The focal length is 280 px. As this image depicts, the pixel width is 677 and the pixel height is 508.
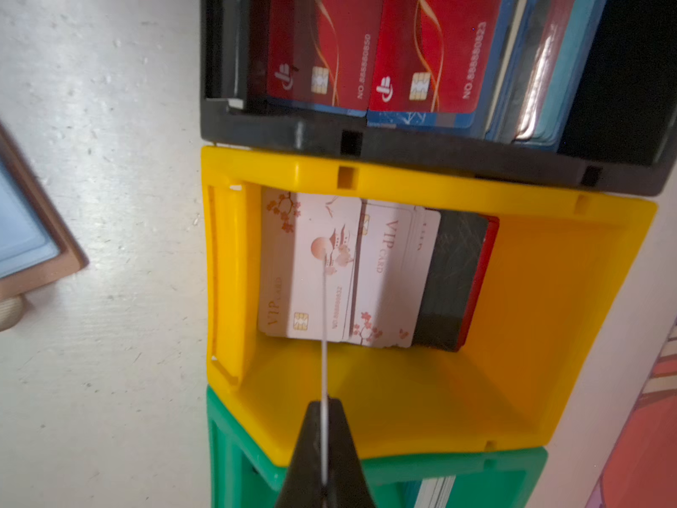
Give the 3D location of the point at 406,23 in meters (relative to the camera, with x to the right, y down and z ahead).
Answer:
(0.032, -0.103, 0.138)

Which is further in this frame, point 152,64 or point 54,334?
point 54,334

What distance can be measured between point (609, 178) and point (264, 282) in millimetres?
160

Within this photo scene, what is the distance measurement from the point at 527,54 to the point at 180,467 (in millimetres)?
325

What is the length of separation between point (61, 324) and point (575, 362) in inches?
11.05

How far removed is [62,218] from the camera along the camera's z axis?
0.488 ft

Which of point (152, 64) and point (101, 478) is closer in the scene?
point (152, 64)

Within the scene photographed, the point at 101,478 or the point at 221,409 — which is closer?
the point at 221,409

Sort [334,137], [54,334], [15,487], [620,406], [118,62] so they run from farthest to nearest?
1. [620,406]
2. [15,487]
3. [54,334]
4. [118,62]
5. [334,137]

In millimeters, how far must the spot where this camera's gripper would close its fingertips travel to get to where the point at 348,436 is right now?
20

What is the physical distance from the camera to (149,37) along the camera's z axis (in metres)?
0.132

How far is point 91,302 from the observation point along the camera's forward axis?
0.165 m

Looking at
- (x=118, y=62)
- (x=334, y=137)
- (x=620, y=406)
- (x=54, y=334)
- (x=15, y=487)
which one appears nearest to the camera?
(x=334, y=137)

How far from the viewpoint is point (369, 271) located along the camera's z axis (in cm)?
17.1

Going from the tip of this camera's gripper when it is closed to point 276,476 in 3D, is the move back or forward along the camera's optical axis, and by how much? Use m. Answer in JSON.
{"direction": "forward", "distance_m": 0.026}

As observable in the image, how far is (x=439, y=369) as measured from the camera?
179 mm

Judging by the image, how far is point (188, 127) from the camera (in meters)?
0.146

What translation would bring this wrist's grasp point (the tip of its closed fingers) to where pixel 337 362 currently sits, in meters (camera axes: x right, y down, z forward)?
(0.002, 0.010, 0.075)

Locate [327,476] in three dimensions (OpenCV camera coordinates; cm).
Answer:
(-0.3, 4.7, 6.4)

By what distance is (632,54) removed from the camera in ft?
0.397

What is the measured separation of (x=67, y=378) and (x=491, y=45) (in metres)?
0.294

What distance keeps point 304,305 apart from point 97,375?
0.476ft

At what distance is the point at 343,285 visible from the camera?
0.562 feet

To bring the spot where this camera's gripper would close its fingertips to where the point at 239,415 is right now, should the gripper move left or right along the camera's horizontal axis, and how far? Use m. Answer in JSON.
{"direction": "left", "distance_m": 0.045}

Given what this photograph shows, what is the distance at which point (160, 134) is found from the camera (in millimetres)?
145

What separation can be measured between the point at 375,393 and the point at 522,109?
14.8 cm

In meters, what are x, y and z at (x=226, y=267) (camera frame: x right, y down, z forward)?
(-0.053, 0.006, 0.132)
